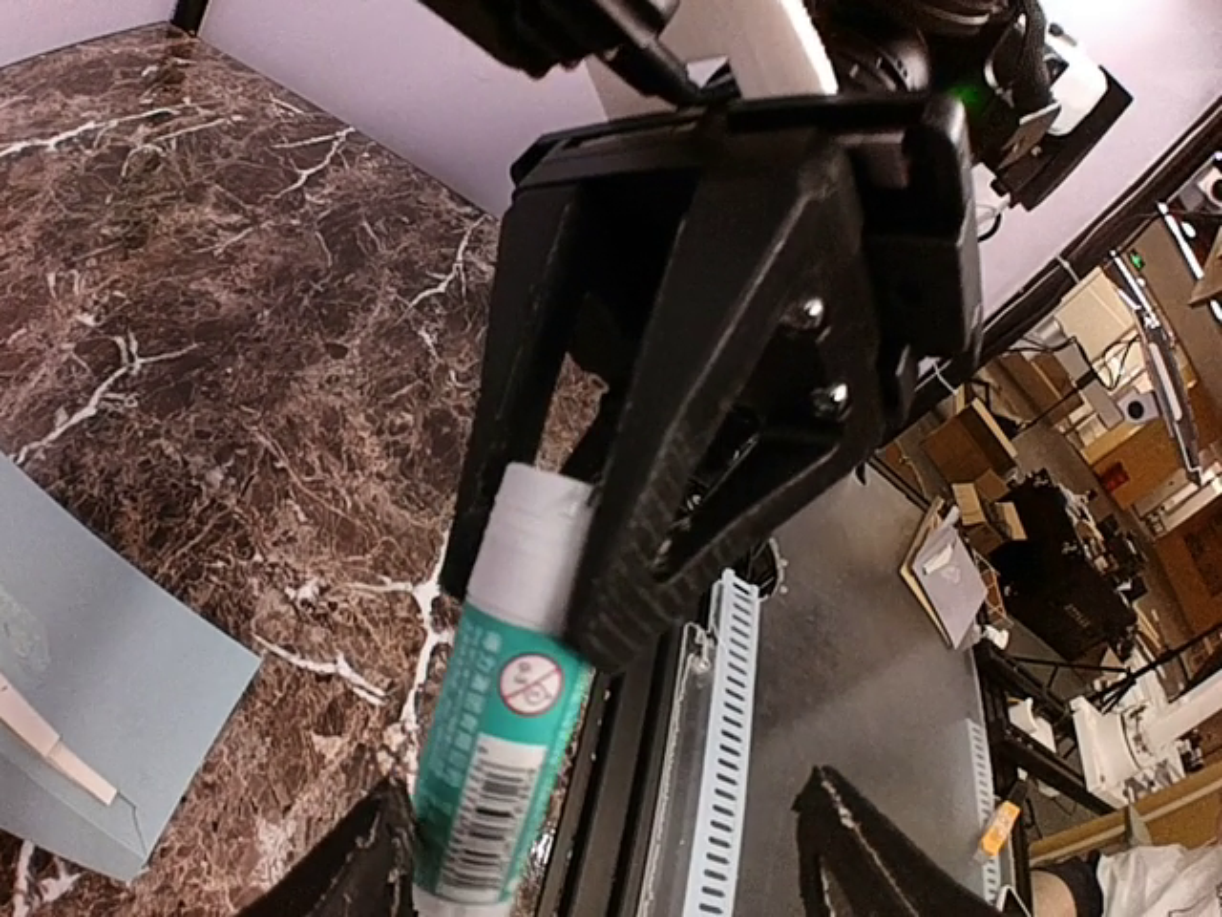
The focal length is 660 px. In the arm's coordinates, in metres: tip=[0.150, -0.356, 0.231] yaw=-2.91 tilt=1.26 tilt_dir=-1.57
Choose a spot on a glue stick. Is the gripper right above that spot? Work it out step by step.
Glue stick: pixel (516, 686)
Spot straight below the gripper: (558, 825)
Offset right in the image: about -0.019 m
Offset up in the image: about 0.016 m
Image right, in the arm's axes = (cos(yaw), sin(yaw)) = (cos(-2.91), sin(-2.91)) = (-0.973, -0.230)
Image up, in the arm's axes = (-sin(yaw), cos(yaw)) = (0.230, -0.973)
Move = offset right * image right + offset up * image up = -0.019 * (-0.973, -0.230) + 0.016 * (0.230, -0.973) = (0.022, -0.011) m
New position = tip + move = (0.150, -0.356) + (0.022, -0.011) = (0.172, -0.367) m
Length of the move = sqrt(0.022^2 + (-0.011)^2) = 0.025 m
Lined up (within 0.02 m)? 0.025 >= 0.02, so no
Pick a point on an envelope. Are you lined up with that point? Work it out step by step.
Envelope: pixel (125, 682)
Spot straight below the gripper: (558, 825)
Offset right in the image: about -0.105 m
Offset up in the image: about 0.062 m
Image right, in the arm's axes = (cos(yaw), sin(yaw)) = (cos(-2.91), sin(-2.91)) = (-0.973, -0.230)
Image up, in the arm's axes = (-sin(yaw), cos(yaw)) = (0.230, -0.973)
Move = offset right * image right + offset up * image up = -0.105 * (-0.973, -0.230) + 0.062 * (0.230, -0.973) = (0.116, -0.036) m
New position = tip + move = (0.150, -0.356) + (0.116, -0.036) = (0.266, -0.392) m
Length of the move = sqrt(0.116^2 + (-0.036)^2) = 0.121 m
Lined up (within 0.02 m)? 0.121 >= 0.02, so no
